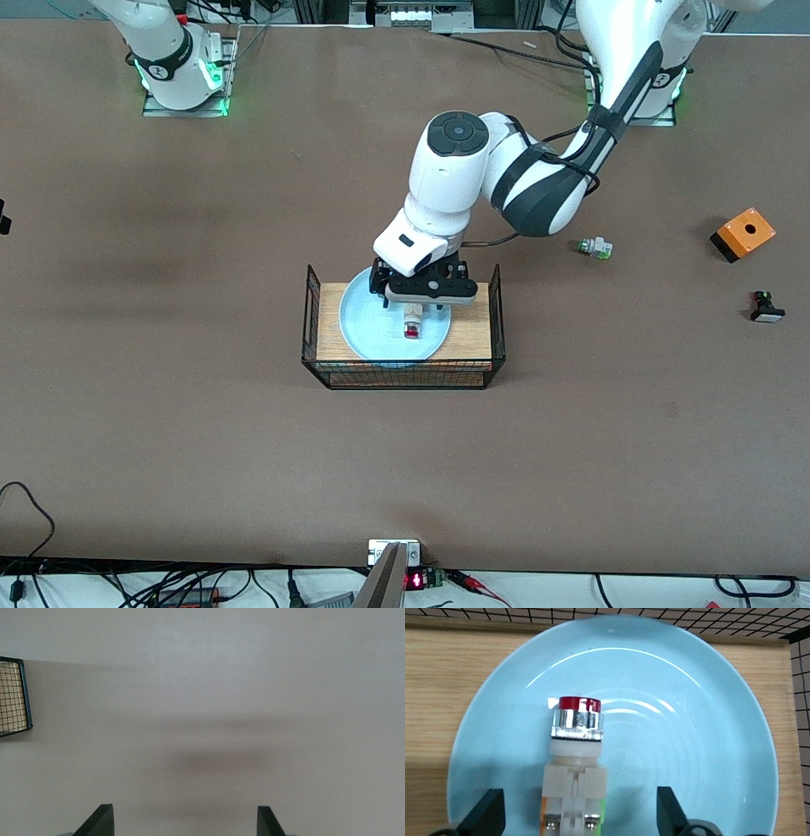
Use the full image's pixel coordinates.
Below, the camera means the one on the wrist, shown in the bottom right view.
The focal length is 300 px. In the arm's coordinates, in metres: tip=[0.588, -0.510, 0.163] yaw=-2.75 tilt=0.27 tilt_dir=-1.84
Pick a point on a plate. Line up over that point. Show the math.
Plate: at (697, 729)
Going straight down, the gripper lands at: (581, 797)
Error right in the picture ≈ 0.078 m
Error up in the picture ≈ 0.036 m
Picture right, in the arm's axes = (cos(yaw), sin(yaw)) = (cos(-2.75), sin(-2.75)) = (-0.924, -0.382)
Picture up, in the arm's axes = (-sin(yaw), cos(yaw)) = (0.382, -0.924)
Move = error right · picture right + error up · picture up = 0.078 · (-0.924, -0.382) + 0.036 · (0.382, -0.924) = (-0.058, -0.063) m
Target = tip + move = (0.588, -0.510) + (-0.058, -0.063) = (0.530, -0.573) m
Length of the move = √((-0.058)² + (-0.063)²) = 0.086 m
Lined up already (within 0.02 m)? 0.086 ≥ 0.02, so no
